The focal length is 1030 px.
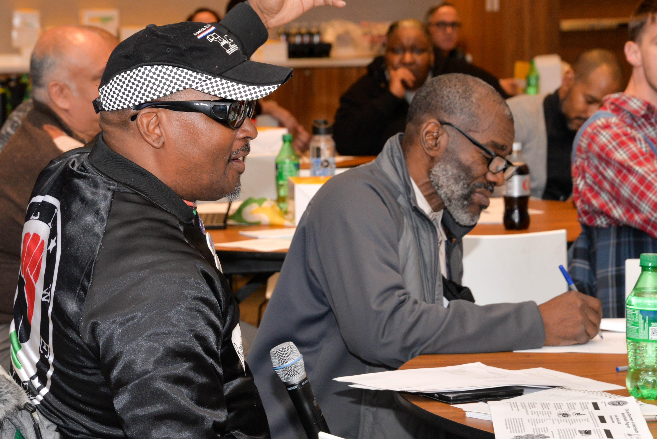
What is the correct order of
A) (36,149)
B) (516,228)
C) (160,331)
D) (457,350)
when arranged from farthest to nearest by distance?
(516,228) → (36,149) → (457,350) → (160,331)

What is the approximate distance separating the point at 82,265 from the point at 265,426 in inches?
15.4

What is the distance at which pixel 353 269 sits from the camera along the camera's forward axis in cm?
216

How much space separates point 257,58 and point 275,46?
180 centimetres

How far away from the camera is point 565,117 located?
15.7 feet

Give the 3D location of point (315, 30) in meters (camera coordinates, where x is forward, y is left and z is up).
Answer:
(9.54, 0.12, 1.76)

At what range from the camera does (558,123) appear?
481 cm

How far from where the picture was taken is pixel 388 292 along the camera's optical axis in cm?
213

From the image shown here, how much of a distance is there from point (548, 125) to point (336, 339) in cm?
278

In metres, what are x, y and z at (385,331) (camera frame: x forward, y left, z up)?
(2.12, -0.12, -0.23)

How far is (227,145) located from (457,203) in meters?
0.99

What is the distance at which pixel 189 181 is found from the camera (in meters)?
1.49

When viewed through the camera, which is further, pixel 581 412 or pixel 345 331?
pixel 345 331

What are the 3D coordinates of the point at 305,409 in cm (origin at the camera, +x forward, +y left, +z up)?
(155, 4, -28)

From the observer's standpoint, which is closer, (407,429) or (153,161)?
(153,161)

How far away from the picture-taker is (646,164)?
304 centimetres

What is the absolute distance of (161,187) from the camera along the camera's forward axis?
146 cm

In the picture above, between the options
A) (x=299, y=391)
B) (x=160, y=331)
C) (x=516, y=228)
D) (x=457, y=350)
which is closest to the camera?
(x=160, y=331)

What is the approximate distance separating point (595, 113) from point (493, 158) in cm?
105

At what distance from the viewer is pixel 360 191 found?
2257 millimetres

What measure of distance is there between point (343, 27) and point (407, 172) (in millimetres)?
7632

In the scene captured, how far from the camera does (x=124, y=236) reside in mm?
1384

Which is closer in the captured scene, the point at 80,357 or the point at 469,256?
the point at 80,357
